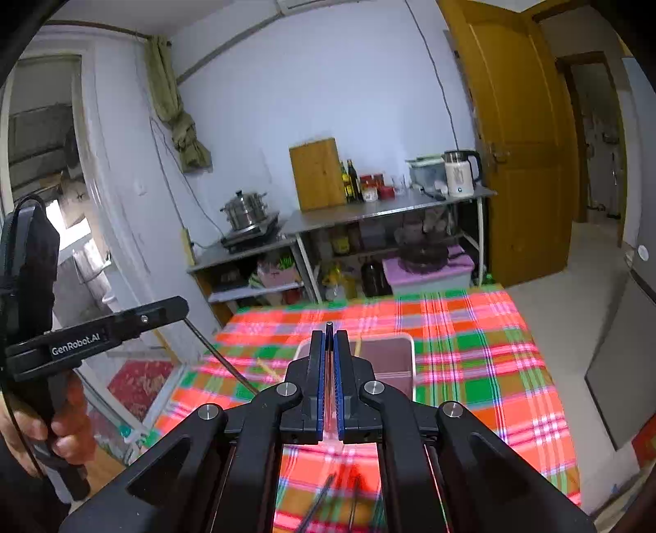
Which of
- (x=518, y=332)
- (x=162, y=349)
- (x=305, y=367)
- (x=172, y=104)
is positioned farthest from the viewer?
(x=162, y=349)

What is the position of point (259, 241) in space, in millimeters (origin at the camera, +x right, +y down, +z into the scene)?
(-375, -189, 1379)

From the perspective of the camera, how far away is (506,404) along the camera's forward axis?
0.27m

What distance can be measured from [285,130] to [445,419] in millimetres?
1740

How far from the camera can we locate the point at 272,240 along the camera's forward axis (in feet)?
4.44

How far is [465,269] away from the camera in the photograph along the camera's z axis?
4.189 feet

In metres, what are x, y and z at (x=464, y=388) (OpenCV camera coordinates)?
(0.217, 0.177, 0.323)

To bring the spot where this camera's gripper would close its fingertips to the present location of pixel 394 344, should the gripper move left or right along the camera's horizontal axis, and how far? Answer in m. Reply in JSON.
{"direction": "right", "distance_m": 0.085}

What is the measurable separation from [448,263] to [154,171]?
182.4cm

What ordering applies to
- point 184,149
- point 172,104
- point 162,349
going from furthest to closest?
point 162,349
point 184,149
point 172,104

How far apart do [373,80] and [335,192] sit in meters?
0.81

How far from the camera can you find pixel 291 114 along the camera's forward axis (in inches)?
55.06

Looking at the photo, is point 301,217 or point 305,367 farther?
point 301,217

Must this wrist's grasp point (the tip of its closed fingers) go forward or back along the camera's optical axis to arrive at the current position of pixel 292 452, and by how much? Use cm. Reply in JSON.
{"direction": "forward", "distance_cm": 18.4}

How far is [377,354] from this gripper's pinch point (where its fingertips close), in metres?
0.21

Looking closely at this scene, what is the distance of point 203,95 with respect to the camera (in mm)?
1314

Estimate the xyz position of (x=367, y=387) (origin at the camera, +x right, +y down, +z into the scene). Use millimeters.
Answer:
(14, 38, 79)

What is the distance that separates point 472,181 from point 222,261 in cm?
144.0

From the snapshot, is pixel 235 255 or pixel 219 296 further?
pixel 219 296

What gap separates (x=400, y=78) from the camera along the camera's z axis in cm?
120.5

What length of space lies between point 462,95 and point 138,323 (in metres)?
1.94

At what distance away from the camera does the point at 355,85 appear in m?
1.27

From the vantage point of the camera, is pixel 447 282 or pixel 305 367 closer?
pixel 305 367

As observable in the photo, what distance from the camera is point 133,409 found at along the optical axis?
1.24 m

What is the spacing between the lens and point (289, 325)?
2.047ft

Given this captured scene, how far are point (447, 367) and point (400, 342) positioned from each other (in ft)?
0.48

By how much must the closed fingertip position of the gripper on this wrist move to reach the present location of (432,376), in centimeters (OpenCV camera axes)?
(17.3, 12.9, 23.3)
